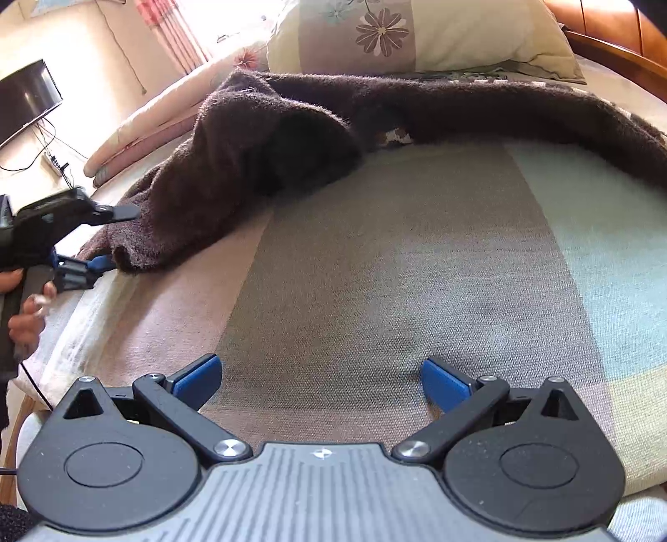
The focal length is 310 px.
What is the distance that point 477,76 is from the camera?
0.40 metres

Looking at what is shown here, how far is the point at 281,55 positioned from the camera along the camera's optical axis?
1.726 feet

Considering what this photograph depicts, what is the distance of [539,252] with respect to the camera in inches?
6.38

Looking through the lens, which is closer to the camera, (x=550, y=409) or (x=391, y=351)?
(x=550, y=409)

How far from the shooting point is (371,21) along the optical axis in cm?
42.0

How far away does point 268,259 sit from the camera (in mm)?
249

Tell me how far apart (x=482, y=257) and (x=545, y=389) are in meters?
0.12

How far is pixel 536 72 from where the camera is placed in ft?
1.17

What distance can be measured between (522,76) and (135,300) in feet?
2.25

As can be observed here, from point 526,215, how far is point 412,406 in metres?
0.16

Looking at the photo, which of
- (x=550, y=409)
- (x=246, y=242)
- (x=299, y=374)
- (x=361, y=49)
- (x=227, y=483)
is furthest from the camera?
(x=361, y=49)

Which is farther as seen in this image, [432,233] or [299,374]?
[432,233]

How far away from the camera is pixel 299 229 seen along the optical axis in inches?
10.27

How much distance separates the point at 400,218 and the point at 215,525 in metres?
0.23

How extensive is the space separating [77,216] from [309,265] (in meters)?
0.22

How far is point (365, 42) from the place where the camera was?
448 millimetres

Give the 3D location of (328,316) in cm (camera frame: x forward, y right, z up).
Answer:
(19.1, 0.3, -1.8)

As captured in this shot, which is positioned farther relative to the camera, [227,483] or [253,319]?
[253,319]

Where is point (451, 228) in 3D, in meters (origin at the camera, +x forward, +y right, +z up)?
(0.204, 0.090, 0.041)

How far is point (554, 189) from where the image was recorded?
18.9cm

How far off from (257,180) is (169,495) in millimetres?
302

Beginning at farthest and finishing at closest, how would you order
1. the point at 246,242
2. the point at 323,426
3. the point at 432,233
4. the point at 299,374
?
the point at 246,242, the point at 432,233, the point at 299,374, the point at 323,426

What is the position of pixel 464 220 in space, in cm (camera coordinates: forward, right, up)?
(20.4, 10.1, 4.7)
